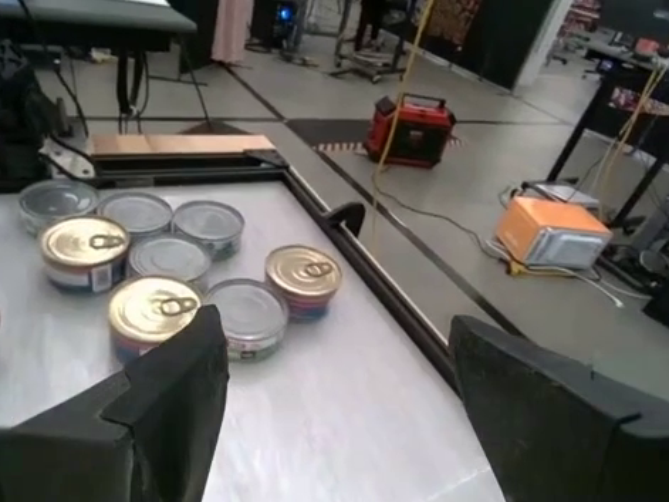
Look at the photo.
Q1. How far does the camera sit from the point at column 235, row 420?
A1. It's 15.1 inches away.

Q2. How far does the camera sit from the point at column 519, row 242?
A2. It's 96.2 inches away.

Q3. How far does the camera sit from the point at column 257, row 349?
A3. It's 16.8 inches away.

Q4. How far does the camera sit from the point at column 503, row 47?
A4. It's 212.2 inches away.

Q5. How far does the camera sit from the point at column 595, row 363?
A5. It's 77.6 inches away.

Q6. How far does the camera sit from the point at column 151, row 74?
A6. It's 133.7 inches away.

